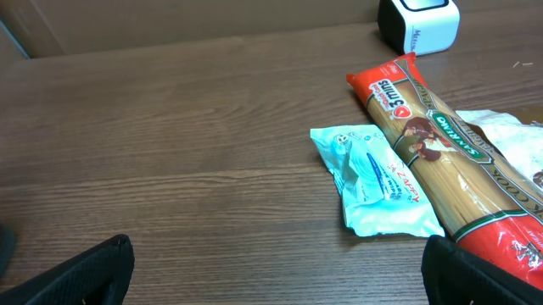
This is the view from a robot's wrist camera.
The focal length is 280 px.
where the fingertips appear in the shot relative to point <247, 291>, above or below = Above
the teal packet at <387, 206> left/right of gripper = Right
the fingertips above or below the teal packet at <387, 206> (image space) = Below
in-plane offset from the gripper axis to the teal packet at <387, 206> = 9.8 centimetres right; 7.1 centimetres down
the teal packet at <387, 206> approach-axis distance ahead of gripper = 12.0 centimetres
